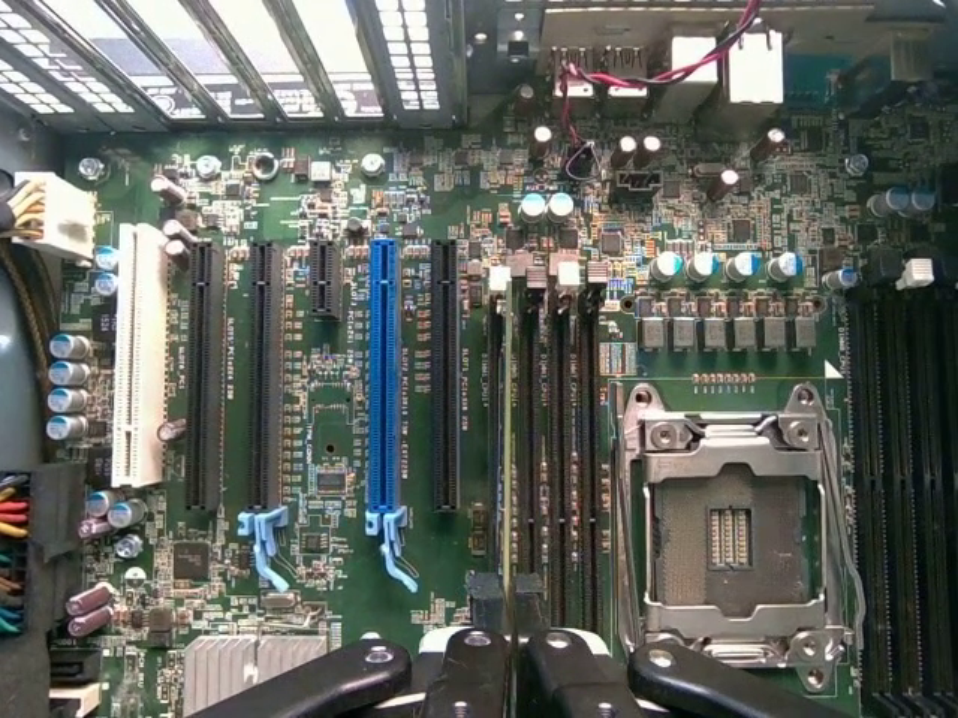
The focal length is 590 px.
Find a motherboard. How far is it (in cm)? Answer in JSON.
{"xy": [397, 370], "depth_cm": 19.8}
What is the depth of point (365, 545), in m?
0.20
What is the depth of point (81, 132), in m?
0.21
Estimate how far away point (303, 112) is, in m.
0.20
